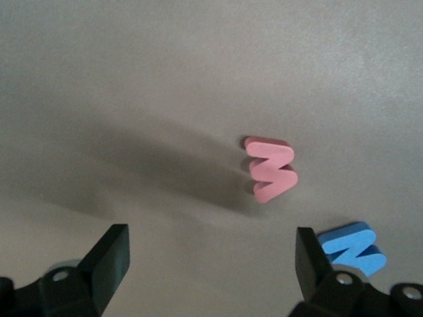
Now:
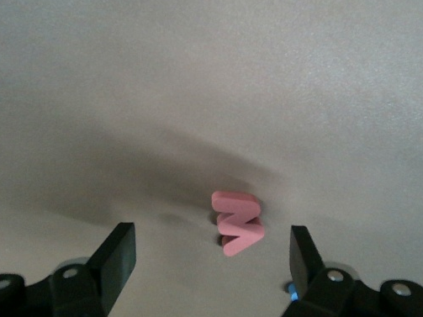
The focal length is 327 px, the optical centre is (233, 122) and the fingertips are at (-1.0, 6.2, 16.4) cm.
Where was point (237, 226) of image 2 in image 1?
[270, 171]
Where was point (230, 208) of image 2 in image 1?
[264, 153]
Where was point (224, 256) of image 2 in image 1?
[257, 203]
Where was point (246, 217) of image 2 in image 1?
[280, 163]
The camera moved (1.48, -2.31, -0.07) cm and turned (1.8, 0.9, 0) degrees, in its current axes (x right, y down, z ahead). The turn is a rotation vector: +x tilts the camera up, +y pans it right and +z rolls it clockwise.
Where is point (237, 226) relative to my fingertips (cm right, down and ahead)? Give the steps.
Match in image 1: (270, 171)
Lens distortion: small
Without the rotation = (270, 171) rotated by (-1.8, -0.9, 0) degrees = (265, 181)
Parallax in y = 181 - 226 = -45 px
Pixels from centre = 181 - 122 = 59 px
Depth = (focal length * move down - pixels from centre * move ahead) / parallax = (327 * (-2.31) - 59 * (-0.07)) / (-45) = (-755.37 - (-4.13)) / (-45) = -751.24 / (-45) = 16.7 cm
Right of the camera = (x - centre x) * depth / focal length = (237 - 233) * 16.7 / 327 = 0.2 cm
Down from the camera = (y - centre y) * depth / focal length = (226 - 122) * 16.7 / 327 = 5.3 cm
From the fingertips = (right, down, depth) - fingertips = (0.2, 5.3, 16.7) - (-1.0, 6.2, 16.4) = (1.2, -0.9, 0.3) cm
Between the fingers? yes
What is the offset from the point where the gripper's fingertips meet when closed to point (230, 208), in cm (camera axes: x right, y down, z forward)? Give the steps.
Match in image 1: (264, 153)
Lens distortion: small
Without the rotation = (264, 153) rotated by (-1.8, -0.9, 0) degrees = (259, 163)
Parallax in y = 163 - 208 = -45 px
Pixels from centre = 163 - 122 = 41 px
Depth = (focal length * move down - pixels from centre * move ahead) / parallax = (327 * (-2.31) - 41 * (-0.07)) / (-45) = (-755.37 - (-2.87)) / (-45) = -752.5 / (-45) = 16.7 cm
Right of the camera = (x - centre x) * depth / focal length = (230 - 233) * 16.7 / 327 = -0.2 cm
Down from the camera = (y - centre y) * depth / focal length = (208 - 122) * 16.7 / 327 = 4.4 cm
From the fingertips = (right, down, depth) - fingertips = (-0.2, 4.4, 16.7) - (-1.0, 6.2, 16.4) = (0.8, -1.8, 0.3) cm
Between the fingers? maybe
